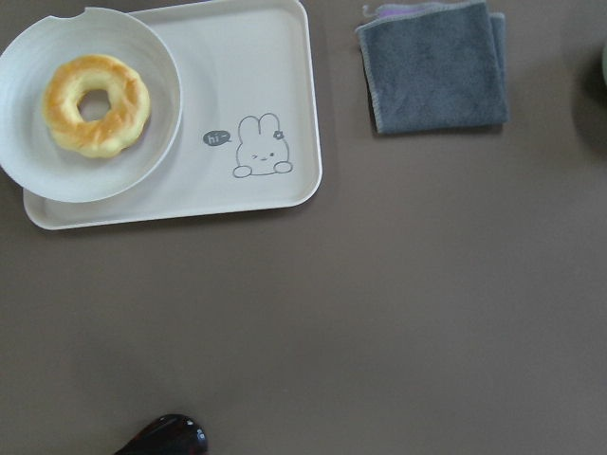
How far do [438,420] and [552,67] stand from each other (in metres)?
0.346

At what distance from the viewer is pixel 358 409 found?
40.3 cm

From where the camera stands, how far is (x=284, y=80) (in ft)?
1.451

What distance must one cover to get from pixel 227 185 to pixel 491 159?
0.839 ft

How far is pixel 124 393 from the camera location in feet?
1.406

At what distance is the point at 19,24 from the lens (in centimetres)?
48.4

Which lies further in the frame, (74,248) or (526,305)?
(74,248)

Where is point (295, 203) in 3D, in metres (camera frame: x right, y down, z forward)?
(-0.009, -0.022, 0.419)

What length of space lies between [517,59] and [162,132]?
35.5cm

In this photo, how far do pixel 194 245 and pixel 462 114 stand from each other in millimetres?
286

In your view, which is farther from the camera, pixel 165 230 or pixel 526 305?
pixel 165 230

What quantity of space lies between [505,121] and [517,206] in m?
0.079

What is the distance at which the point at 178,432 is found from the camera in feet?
1.279

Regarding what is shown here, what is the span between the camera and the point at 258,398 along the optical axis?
0.414 m

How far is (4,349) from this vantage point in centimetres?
44.7

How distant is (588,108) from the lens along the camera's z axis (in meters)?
0.408

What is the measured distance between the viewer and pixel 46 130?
453 mm

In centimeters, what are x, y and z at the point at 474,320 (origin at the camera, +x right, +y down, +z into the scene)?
(15.5, 8.7, 40.0)

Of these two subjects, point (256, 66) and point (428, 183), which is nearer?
point (428, 183)

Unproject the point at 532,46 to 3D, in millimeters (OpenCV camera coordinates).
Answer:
(219, -172, 420)

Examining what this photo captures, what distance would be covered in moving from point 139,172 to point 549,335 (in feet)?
1.357
